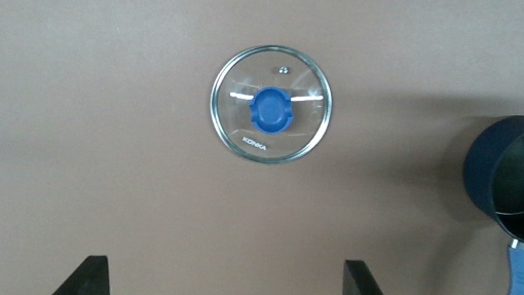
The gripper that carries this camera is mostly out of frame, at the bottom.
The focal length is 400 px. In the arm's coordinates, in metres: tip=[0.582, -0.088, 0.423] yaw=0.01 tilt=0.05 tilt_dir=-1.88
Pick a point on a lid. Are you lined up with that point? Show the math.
Lid: at (273, 104)
Going straight down, the gripper lands at: (250, 133)
Error right in the picture ≈ 0.032 m
Error up in the picture ≈ 0.048 m
Picture right, in the arm's axes = (cos(yaw), sin(yaw)) = (cos(0.01), sin(0.01)) = (1.000, 0.010)
Picture up, in the arm's axes = (-sin(yaw), cos(yaw)) = (-0.010, 1.000)
Move = error right × picture right + error up × picture up = 0.032 × (1.000, 0.010) + 0.048 × (-0.010, 1.000) = (0.032, 0.048) m
New position = tip + move = (0.582, -0.088) + (0.032, 0.048) = (0.614, -0.040) m
Length of the move = √(0.032² + 0.048²) = 0.058 m
Lined up (within 0.02 m)? 0.058 ≥ 0.02, so no
